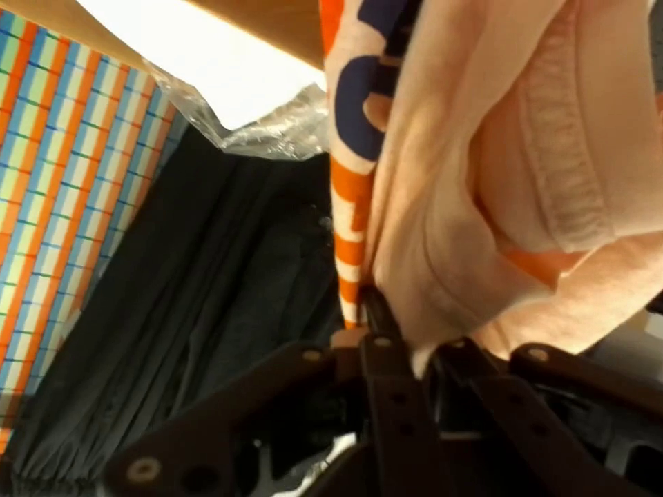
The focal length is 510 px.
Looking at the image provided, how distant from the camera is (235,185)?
2.185ft

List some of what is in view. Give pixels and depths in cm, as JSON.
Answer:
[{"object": "peach shirt", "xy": [461, 207], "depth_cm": 13.8}, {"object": "dark curtain", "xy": [240, 277], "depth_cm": 74.8}]

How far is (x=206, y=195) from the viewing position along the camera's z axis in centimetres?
68.0

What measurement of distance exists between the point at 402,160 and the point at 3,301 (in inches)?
27.59

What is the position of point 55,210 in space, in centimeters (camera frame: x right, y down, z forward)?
(-36.8, -5.1, 65.3)

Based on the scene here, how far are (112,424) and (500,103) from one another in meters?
0.794

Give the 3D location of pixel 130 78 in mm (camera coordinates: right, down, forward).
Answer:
(-267, -226, 656)

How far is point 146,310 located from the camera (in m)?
0.724

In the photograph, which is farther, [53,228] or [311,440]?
[53,228]

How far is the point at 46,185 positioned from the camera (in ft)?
2.090

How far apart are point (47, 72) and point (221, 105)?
27.9 cm

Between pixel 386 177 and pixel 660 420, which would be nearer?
pixel 660 420

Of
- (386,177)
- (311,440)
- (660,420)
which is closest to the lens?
(660,420)

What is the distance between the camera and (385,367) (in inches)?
4.54

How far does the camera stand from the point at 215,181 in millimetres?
662

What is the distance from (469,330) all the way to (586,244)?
0.133 feet

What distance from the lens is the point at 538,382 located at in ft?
0.391

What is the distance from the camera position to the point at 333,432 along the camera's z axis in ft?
0.410
